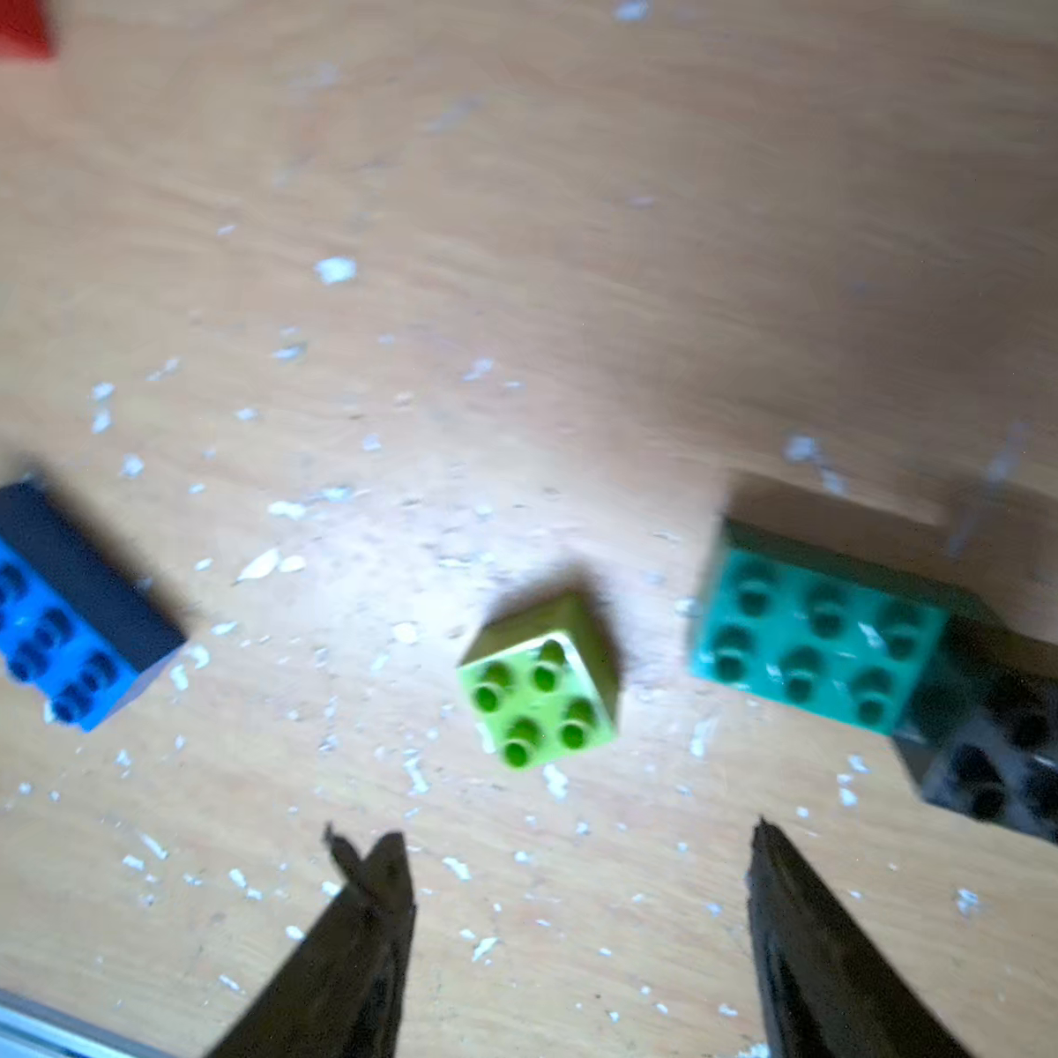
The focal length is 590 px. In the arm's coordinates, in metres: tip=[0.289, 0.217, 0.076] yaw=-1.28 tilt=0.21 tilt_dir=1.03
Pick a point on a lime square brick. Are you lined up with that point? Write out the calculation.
Lime square brick: pixel (540, 677)
Going straight down, the gripper lands at: (600, 674)
Offset right in the image ≈ -0.014 m
Offset up in the image ≈ 0.001 m
Image right, in the arm's axes = (cos(yaw), sin(yaw)) = (cos(-1.28), sin(-1.28)) = (0.287, -0.958)
Image up, in the arm's axes = (-sin(yaw), cos(yaw)) = (0.958, 0.287)
Move = offset right × image right + offset up × image up = -0.014 × (0.287, -0.958) + 0.001 × (0.958, 0.287) = (-0.003, 0.014) m
Target = tip + move = (0.289, 0.217) + (-0.003, 0.014) = (0.286, 0.231) m
Length of the move = √((-0.003)² + 0.014²) = 0.014 m
Lined up (within 0.02 m)? 0.014 < 0.02, so yes
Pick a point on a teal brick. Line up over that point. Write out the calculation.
Teal brick: pixel (822, 626)
Going straight down, the gripper lands at: (600, 674)
Offset right in the image ≈ 0.048 m
Offset up in the image ≈ 0.019 m
Image right, in the arm's axes = (cos(yaw), sin(yaw)) = (cos(-1.28), sin(-1.28)) = (0.287, -0.958)
Image up, in the arm's axes = (-sin(yaw), cos(yaw)) = (0.958, 0.287)
Move = offset right × image right + offset up × image up = 0.048 × (0.287, -0.958) + 0.019 × (0.958, 0.287) = (0.032, -0.041) m
Target = tip + move = (0.289, 0.217) + (0.032, -0.041) = (0.321, 0.176) m
Length of the move = √(0.032² + (-0.041)²) = 0.052 m
Lined up before the move (within 0.02 m)? 0.052 ≥ 0.02, so no
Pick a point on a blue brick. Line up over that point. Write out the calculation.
Blue brick: pixel (34, 592)
Going straight down, the gripper lands at: (600, 674)
Offset right in the image ≈ -0.155 m
Offset up in the image ≈ 0.011 m
Image right, in the arm's axes = (cos(yaw), sin(yaw)) = (cos(-1.28), sin(-1.28)) = (0.287, -0.958)
Image up, in the arm's axes = (-sin(yaw), cos(yaw)) = (0.958, 0.287)
Move = offset right × image right + offset up × image up = -0.155 × (0.287, -0.958) + 0.011 × (0.958, 0.287) = (-0.034, 0.152) m
Target = tip + move = (0.289, 0.217) + (-0.034, 0.152) = (0.255, 0.369) m
Length of the move = √((-0.034)² + 0.152²) = 0.156 m
Lined up before the move (within 0.02 m)? 0.156 ≥ 0.02, so no
